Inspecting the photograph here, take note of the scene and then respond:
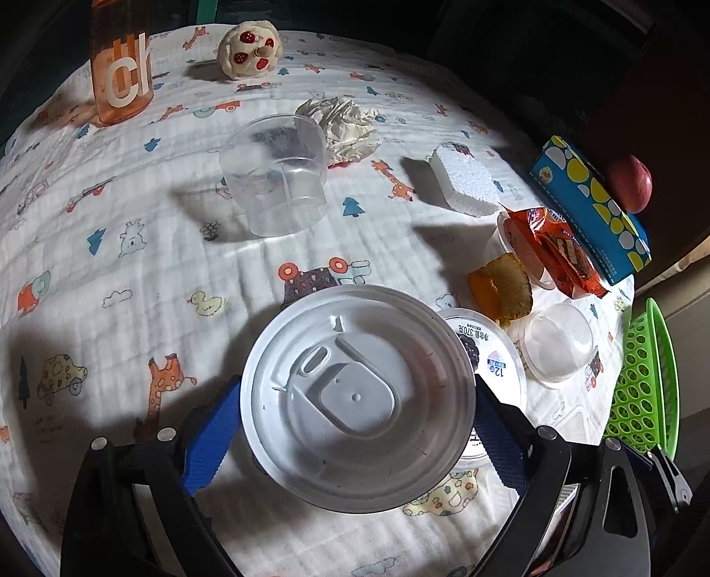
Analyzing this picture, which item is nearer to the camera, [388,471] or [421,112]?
[388,471]

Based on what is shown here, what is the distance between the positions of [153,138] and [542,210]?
32.9 centimetres

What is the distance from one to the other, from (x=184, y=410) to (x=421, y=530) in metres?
0.131

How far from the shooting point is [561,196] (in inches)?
11.35

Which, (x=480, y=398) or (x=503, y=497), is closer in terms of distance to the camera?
(x=480, y=398)

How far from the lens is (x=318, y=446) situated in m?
0.099

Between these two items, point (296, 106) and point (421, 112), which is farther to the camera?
point (421, 112)

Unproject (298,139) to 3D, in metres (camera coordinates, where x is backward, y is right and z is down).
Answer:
(-0.120, -0.029, -0.083)

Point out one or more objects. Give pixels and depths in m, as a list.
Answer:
- table [133, 213]: 0.130 m

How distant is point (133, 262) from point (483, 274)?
218 millimetres

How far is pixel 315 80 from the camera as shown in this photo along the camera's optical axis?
0.897 feet

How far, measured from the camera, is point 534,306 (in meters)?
0.193

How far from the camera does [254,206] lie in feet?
0.427

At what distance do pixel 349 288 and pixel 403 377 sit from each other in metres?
0.045

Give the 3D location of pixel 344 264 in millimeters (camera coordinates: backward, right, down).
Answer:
(-158, -6, -22)

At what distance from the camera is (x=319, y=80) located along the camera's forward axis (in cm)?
27.6

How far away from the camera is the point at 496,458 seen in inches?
2.87

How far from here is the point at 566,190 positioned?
0.274 meters
